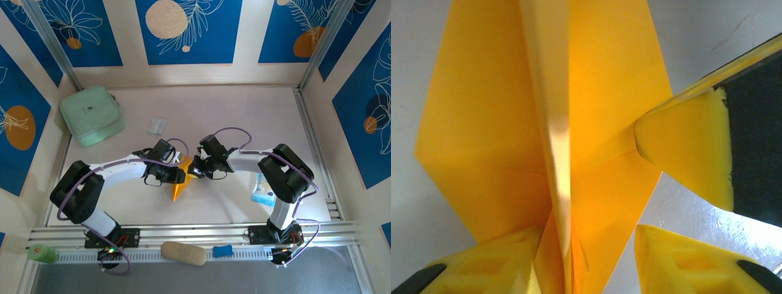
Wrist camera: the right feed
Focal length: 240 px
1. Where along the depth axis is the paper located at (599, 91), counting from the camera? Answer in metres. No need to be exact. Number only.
0.11
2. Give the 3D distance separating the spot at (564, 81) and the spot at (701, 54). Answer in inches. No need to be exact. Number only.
3
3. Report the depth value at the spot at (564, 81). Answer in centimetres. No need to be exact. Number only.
10
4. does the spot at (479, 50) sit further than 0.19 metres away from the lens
No
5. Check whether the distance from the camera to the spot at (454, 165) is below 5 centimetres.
No
